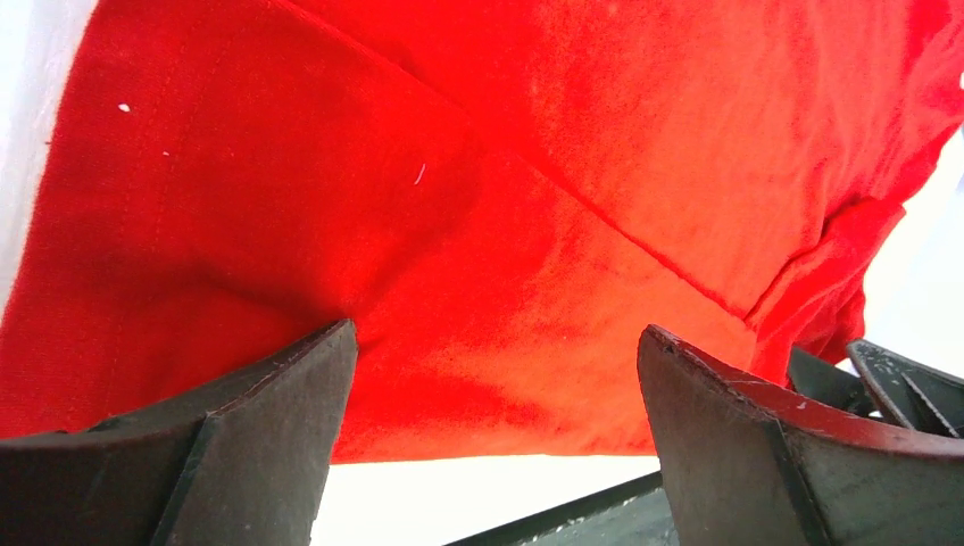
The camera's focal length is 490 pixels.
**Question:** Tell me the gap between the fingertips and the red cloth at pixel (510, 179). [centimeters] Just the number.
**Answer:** 5.3

